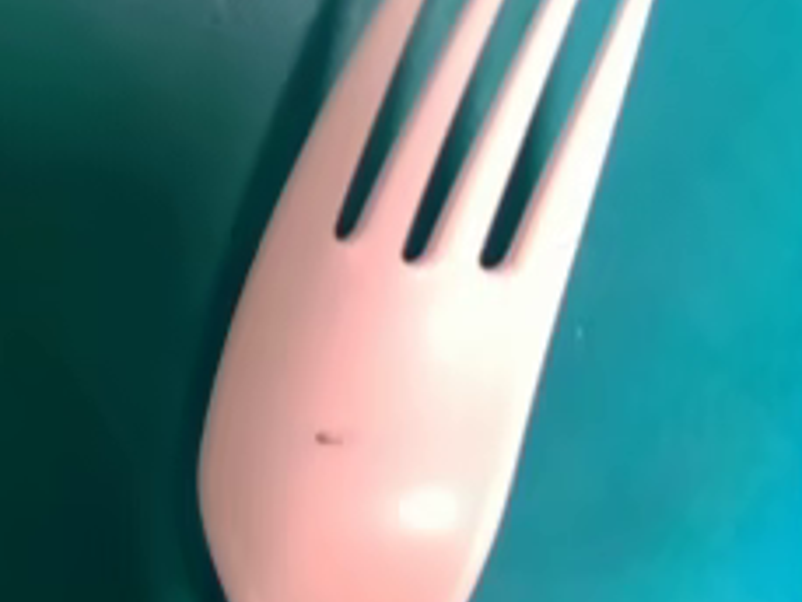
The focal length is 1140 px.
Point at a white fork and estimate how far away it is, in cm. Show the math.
Pixel: (383, 344)
Edges: (205, 437), (497, 523)
Apparent size = √((497 − 205)² + (523 − 437)²) = 304 px
Physical size ≈ 2.3 cm
Depth = focal length × physical size / apparent size = 1140 × 2.3 / 304 = 8.6 cm
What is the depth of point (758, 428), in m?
0.097
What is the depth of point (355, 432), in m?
0.082
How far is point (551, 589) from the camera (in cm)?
9.8
